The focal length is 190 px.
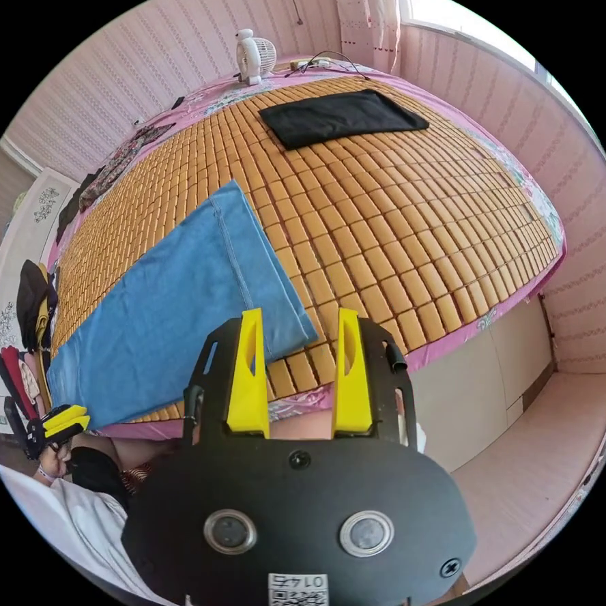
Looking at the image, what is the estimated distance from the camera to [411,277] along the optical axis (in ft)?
0.600

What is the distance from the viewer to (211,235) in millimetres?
234

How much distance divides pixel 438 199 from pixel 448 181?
0.184 ft

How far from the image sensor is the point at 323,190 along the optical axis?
232mm

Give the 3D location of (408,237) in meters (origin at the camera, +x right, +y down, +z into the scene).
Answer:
(0.121, -0.075, 0.194)

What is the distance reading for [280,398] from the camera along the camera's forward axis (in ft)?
0.591

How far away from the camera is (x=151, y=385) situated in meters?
0.200

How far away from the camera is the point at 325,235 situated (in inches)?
8.41

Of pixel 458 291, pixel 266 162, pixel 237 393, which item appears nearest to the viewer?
pixel 237 393

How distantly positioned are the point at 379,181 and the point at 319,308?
193mm

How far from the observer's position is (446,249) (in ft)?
0.600

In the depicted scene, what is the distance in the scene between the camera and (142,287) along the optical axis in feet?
0.786

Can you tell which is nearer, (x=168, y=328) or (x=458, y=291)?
(x=458, y=291)

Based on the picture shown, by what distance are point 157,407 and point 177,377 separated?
6.8 cm

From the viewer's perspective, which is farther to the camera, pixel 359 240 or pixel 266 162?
pixel 266 162

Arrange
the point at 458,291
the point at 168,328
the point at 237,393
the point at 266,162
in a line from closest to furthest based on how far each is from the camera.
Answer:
the point at 237,393
the point at 458,291
the point at 168,328
the point at 266,162

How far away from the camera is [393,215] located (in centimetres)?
20.4

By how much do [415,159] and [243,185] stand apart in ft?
0.910

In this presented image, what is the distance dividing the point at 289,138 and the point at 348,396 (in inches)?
13.81

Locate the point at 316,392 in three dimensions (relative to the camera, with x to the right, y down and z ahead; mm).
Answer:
(14, 92, 186)

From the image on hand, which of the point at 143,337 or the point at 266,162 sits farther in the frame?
the point at 266,162

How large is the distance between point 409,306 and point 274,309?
138 mm

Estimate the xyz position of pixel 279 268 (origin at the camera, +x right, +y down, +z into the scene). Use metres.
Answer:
(-0.026, -0.037, 0.205)
